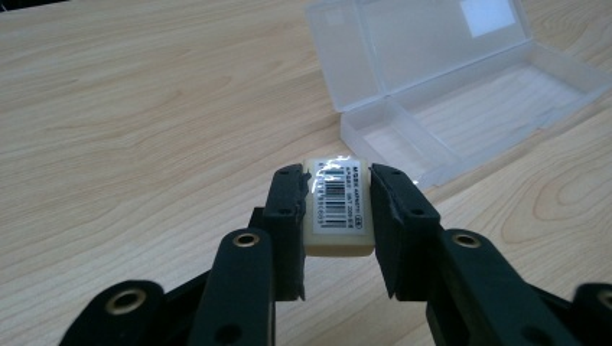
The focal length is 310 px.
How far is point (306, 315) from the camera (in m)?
0.149
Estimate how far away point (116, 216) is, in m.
0.182
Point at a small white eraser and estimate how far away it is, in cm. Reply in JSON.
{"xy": [338, 225], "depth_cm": 9.4}
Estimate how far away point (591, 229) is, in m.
0.178
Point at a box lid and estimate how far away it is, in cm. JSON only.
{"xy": [391, 42], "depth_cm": 22.4}
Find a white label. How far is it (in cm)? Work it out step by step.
Position in the image: (337, 182)
Endpoints: (314, 197), (361, 196)
Span in the image = sqrt((361 - 314)**2 + (197 - 196)**2) = 47 px
True span ~ 1.5 cm
Distance from the camera = focal length * true span / span in the image = 310 * 1.5 / 47 = 9.9 cm
